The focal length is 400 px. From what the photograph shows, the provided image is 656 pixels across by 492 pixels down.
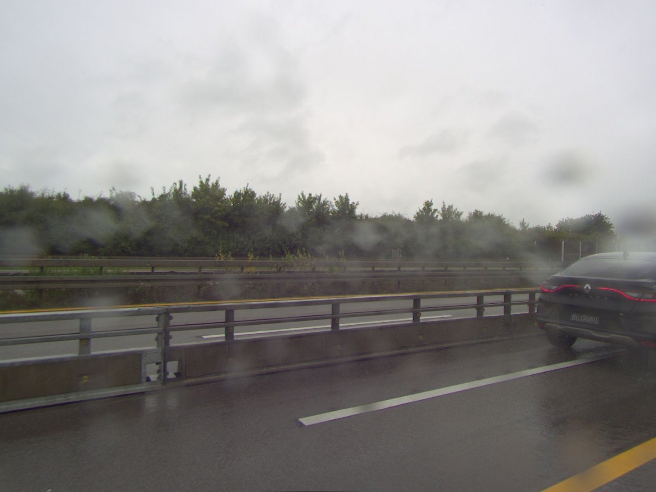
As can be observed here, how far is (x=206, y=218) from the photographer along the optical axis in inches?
1503

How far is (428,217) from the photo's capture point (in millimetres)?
54860

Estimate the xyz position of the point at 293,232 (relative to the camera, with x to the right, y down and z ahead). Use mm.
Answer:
(-3623, -1326, 41819)

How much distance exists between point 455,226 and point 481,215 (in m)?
6.39

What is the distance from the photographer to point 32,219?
97.8 feet

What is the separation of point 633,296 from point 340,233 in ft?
130

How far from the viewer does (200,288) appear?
41.2 ft

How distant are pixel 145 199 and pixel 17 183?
9.60 m

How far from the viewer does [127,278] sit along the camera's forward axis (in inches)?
427

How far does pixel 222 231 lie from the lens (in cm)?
3928

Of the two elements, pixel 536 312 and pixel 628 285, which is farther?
pixel 536 312

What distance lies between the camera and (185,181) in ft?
129

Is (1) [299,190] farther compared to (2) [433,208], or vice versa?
(2) [433,208]

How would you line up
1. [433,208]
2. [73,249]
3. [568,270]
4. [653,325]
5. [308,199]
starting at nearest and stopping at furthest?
[653,325] < [568,270] < [73,249] < [308,199] < [433,208]

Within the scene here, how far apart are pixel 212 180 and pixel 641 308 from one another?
38359 millimetres

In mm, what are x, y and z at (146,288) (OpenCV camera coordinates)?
(-5247, 1184, 11464)

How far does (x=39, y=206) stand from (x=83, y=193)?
24.9 ft

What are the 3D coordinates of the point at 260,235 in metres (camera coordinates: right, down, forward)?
(-6.65, -1.03, 39.34)

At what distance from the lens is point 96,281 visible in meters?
10.3

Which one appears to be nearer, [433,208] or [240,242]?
[240,242]

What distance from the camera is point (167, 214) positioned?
3671 centimetres

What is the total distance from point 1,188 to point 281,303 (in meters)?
32.8

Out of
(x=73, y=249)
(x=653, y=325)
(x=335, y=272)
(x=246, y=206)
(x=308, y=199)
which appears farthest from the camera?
(x=308, y=199)
